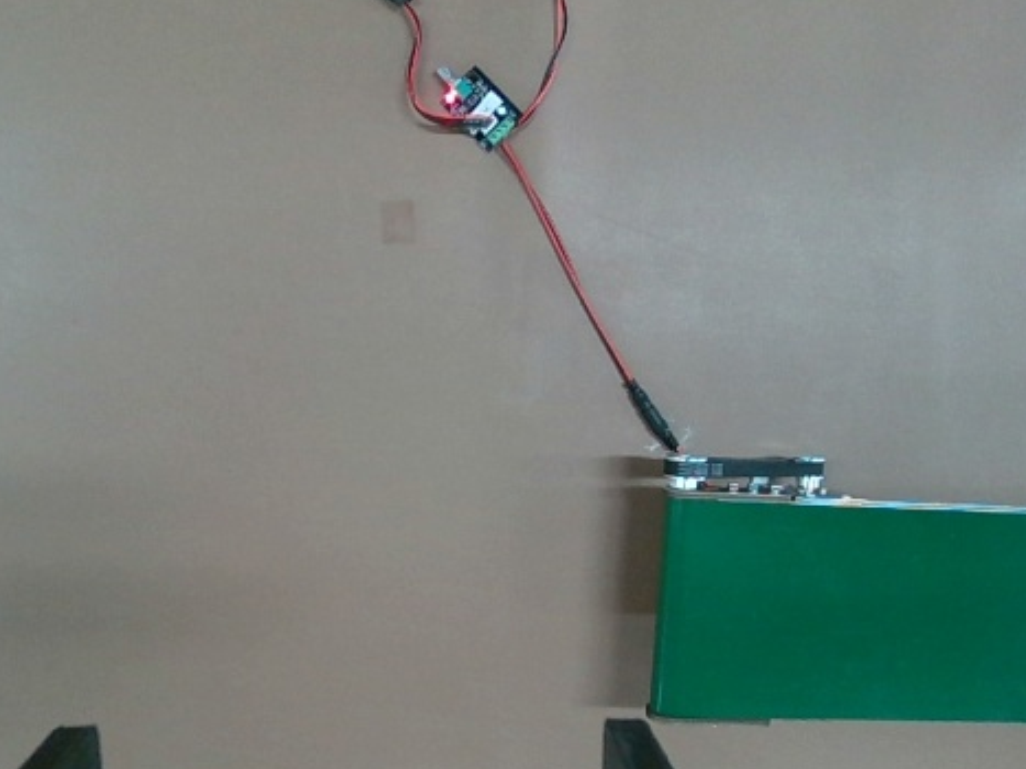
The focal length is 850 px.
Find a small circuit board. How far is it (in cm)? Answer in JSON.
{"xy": [475, 97], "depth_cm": 58.8}
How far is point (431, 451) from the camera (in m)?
0.62
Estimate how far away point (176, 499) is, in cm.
60.9
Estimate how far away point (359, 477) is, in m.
0.61
